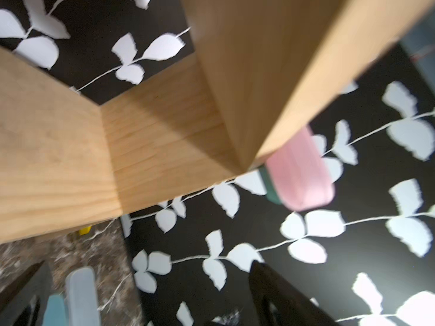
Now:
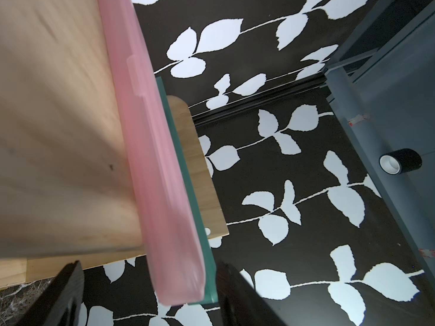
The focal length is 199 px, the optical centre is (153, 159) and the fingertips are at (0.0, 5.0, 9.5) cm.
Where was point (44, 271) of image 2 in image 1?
[135, 205]
